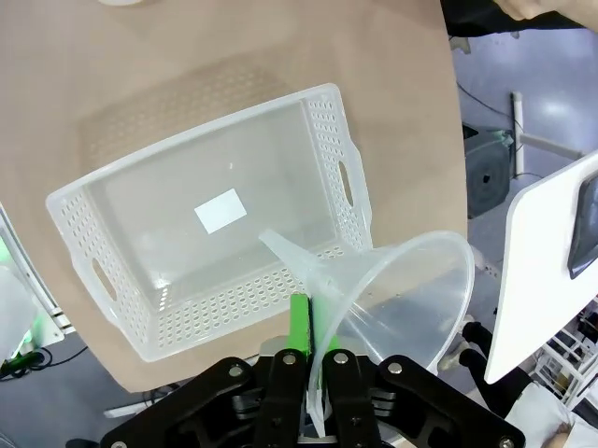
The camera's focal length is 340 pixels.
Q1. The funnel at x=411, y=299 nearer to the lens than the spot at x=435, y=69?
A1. Yes.

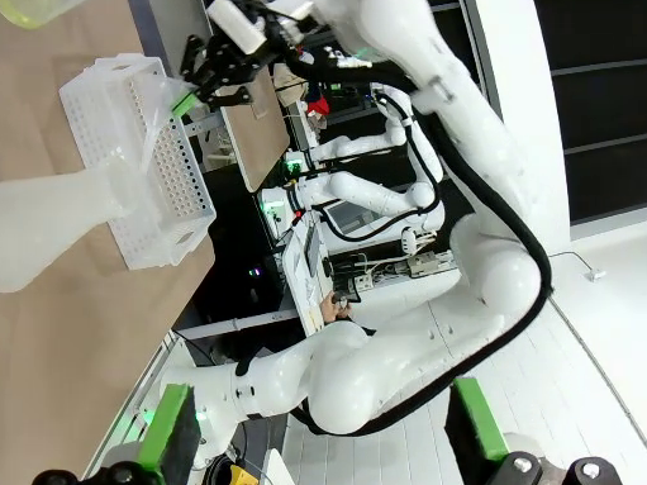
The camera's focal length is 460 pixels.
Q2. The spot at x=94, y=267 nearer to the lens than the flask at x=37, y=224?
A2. No.

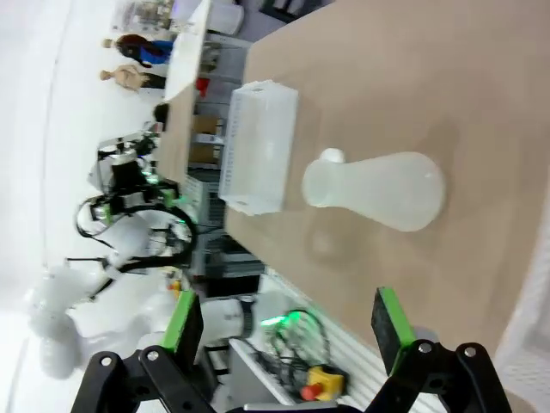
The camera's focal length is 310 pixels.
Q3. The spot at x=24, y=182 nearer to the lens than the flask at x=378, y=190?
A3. No.

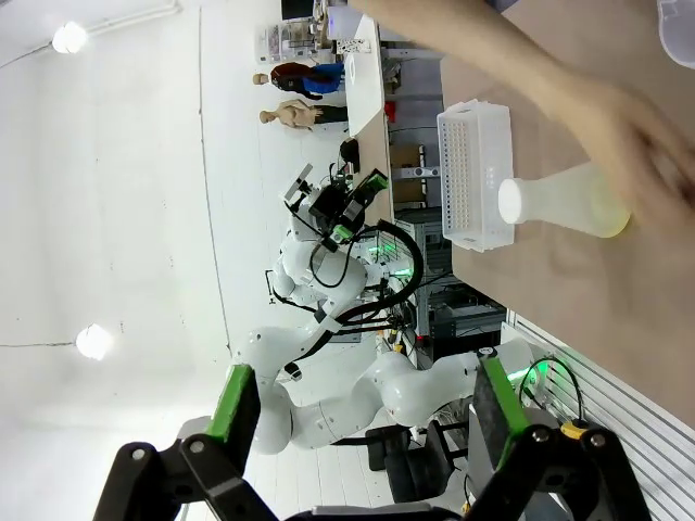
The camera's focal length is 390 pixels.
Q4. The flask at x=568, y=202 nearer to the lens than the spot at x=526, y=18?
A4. Yes.

